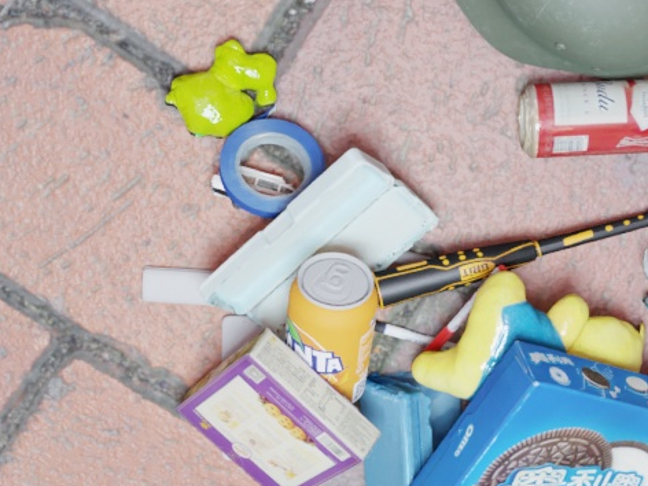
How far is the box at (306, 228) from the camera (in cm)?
114.6
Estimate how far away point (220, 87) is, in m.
1.120
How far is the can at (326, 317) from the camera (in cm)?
114.5
